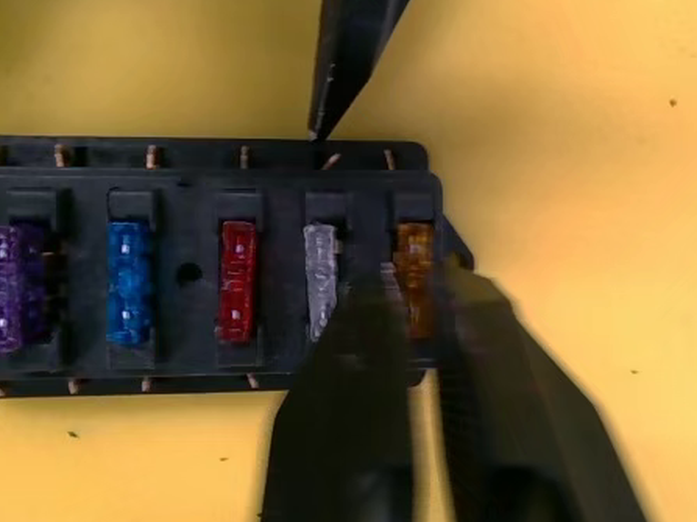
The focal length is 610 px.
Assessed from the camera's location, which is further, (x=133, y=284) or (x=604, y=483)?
(x=133, y=284)

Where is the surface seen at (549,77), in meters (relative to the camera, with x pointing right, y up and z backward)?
(0.044, 0.040, -0.128)

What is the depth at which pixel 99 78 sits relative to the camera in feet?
0.411

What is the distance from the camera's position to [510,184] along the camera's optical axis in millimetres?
130

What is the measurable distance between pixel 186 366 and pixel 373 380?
0.189 feet

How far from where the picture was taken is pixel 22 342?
100 millimetres

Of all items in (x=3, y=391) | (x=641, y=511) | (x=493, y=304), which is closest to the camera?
(x=641, y=511)

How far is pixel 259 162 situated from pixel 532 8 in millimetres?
68

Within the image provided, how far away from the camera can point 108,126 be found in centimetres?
12.8

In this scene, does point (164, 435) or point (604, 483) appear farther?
point (164, 435)

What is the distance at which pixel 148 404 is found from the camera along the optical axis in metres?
0.129

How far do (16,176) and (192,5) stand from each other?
0.164 feet

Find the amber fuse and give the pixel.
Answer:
(415, 282)

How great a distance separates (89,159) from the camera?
11.9 cm

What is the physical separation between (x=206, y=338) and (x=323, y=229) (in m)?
0.031

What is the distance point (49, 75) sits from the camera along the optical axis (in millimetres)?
124

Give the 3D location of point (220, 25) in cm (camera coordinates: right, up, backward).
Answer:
(-2.7, 5.0, -12.5)

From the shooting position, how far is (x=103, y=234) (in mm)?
111
